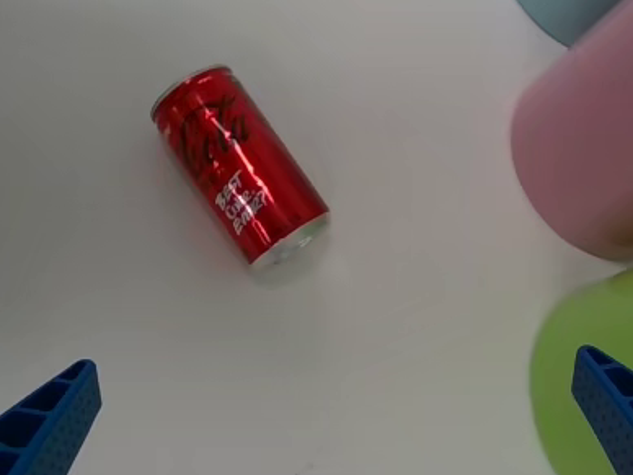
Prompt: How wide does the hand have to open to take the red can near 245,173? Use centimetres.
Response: 4.9

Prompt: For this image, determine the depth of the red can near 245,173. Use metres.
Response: 0.322

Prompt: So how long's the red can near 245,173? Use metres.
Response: 0.105

